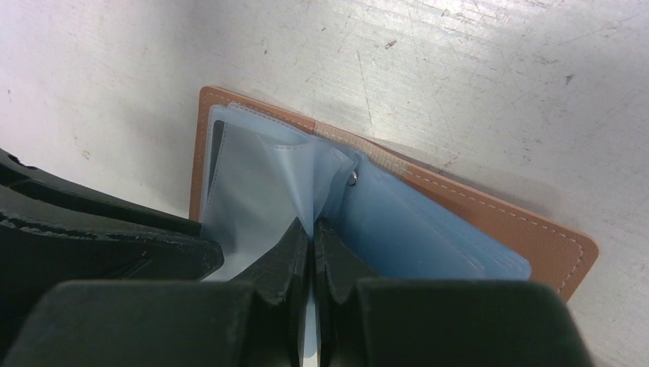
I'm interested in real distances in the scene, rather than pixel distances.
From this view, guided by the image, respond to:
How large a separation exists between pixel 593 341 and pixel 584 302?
0.015m

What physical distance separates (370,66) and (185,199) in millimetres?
126

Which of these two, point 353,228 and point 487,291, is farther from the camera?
point 353,228

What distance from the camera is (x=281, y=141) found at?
0.143 m

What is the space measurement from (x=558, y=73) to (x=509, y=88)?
0.013 metres

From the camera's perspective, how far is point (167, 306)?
32mm

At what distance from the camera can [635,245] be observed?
0.105m

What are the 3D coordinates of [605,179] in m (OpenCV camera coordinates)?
(0.085, -0.001, 0.104)

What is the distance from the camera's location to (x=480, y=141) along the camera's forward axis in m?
0.116

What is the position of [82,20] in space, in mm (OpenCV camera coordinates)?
(-133, -90, 183)

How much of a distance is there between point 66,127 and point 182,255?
6.02 inches

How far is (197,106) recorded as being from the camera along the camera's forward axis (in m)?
0.165

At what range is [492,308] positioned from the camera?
3.2 cm

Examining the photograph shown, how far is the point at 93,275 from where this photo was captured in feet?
0.385

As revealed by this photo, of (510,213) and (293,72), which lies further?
(293,72)

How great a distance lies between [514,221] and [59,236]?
0.147m

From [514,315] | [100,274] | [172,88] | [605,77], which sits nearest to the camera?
[514,315]

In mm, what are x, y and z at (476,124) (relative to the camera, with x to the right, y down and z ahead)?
(51, -20, 115)

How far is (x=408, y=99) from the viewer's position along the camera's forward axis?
0.400 ft

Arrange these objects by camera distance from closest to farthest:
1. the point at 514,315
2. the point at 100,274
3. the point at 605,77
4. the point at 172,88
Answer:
the point at 514,315 → the point at 605,77 → the point at 100,274 → the point at 172,88

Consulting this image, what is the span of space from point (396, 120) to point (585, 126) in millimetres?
57

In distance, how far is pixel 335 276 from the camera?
81 millimetres

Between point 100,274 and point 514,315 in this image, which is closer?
point 514,315
